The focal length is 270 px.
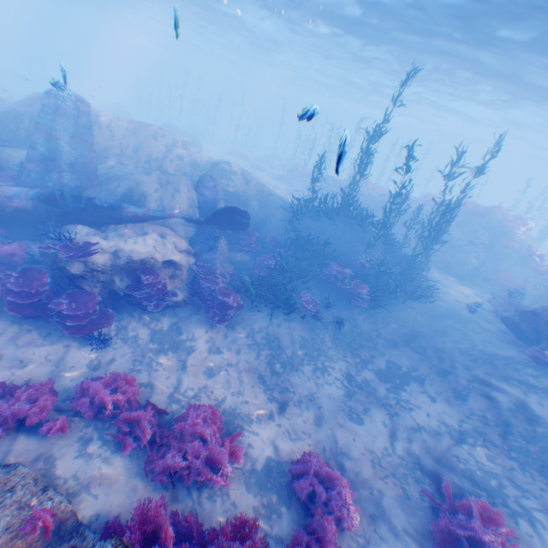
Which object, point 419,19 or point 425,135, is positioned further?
point 425,135

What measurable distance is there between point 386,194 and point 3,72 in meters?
63.7

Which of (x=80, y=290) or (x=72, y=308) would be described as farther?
(x=80, y=290)

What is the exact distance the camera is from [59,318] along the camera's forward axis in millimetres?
7969

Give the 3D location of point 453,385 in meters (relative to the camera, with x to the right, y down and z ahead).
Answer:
(5.66, 3.52, 8.64)

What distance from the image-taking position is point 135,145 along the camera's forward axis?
48.5 feet

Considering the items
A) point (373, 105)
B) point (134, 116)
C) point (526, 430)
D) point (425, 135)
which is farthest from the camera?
point (425, 135)

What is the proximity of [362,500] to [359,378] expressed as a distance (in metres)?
3.49

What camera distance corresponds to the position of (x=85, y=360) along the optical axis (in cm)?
770

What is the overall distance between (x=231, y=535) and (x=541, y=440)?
306 inches

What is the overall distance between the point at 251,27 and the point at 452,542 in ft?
125

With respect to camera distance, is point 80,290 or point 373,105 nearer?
point 80,290

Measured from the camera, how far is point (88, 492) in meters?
4.71

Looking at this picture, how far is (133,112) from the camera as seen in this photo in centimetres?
4706

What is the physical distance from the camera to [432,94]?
100 ft

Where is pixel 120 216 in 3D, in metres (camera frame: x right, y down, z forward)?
(-5.90, -2.22, 10.52)

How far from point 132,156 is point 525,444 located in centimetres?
1896

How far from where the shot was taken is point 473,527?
5.20 m

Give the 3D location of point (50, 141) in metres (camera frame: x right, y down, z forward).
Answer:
(-9.58, -5.66, 11.73)

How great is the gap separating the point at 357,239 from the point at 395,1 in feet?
44.2

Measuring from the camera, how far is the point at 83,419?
19.8ft

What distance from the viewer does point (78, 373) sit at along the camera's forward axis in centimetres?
730

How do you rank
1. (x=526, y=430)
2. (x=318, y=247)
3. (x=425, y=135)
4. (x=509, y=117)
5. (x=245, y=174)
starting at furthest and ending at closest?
1. (x=425, y=135)
2. (x=509, y=117)
3. (x=245, y=174)
4. (x=318, y=247)
5. (x=526, y=430)
